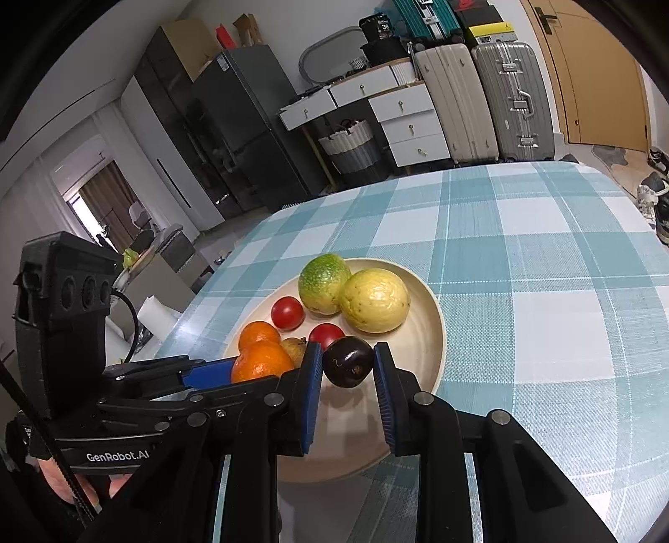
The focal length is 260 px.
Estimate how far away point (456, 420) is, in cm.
6.6
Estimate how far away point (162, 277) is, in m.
0.99
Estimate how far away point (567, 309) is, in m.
0.14
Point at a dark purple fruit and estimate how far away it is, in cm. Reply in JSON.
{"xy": [349, 361], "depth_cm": 11.6}
